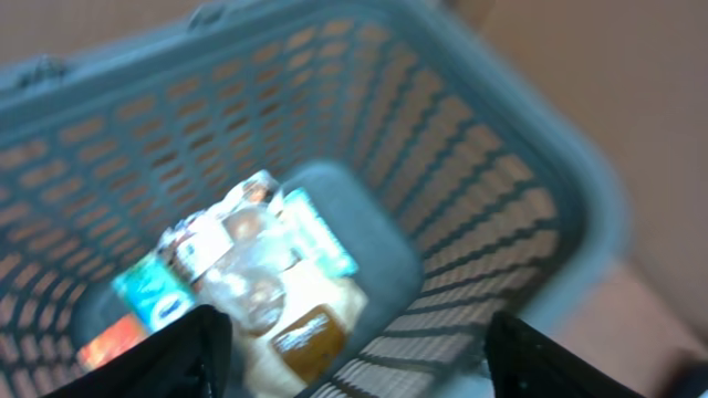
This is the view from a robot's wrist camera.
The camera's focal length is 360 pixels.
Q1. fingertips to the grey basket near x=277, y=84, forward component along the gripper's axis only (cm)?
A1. 27.1 centimeters

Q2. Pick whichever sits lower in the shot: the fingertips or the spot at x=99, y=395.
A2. the spot at x=99, y=395

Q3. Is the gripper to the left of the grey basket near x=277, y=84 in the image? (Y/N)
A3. N

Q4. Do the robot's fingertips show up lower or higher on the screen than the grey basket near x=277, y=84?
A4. lower

